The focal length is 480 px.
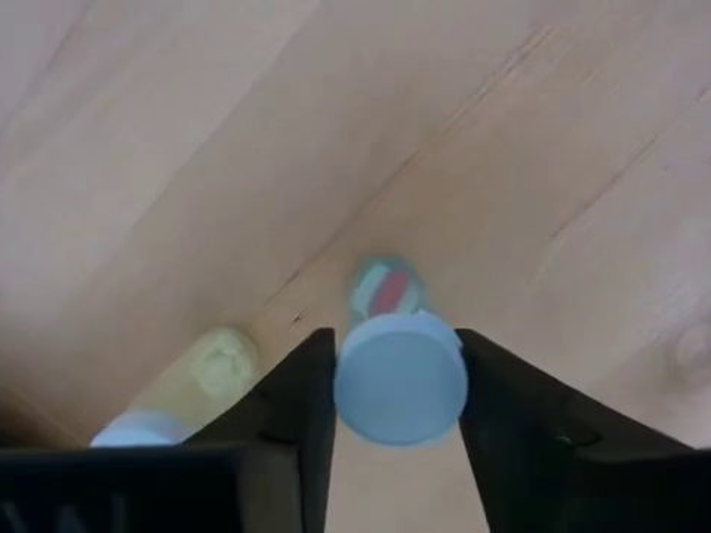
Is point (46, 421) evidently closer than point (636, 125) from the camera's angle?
No

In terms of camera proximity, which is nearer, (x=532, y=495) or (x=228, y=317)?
(x=532, y=495)

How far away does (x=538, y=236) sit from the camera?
144mm

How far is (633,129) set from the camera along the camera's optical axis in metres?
0.14

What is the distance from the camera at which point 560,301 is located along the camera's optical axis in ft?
0.49

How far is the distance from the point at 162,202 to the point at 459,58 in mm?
98

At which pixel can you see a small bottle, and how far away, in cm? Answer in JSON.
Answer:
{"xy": [400, 369], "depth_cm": 9.1}

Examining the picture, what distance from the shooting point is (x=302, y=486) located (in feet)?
0.22

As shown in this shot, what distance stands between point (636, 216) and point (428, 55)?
7.7 cm

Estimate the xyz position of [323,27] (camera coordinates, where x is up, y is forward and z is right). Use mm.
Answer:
(66, 132, -9)

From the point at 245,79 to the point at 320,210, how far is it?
0.04 m

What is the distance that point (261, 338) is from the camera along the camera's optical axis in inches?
6.27

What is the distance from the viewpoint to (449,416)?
0.09 metres

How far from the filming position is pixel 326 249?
0.491 feet

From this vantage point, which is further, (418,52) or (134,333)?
(134,333)

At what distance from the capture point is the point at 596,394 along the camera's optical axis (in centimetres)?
15.7

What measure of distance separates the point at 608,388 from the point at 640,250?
47 mm

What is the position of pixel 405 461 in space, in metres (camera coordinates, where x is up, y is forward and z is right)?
(-0.069, 0.169, 0.017)
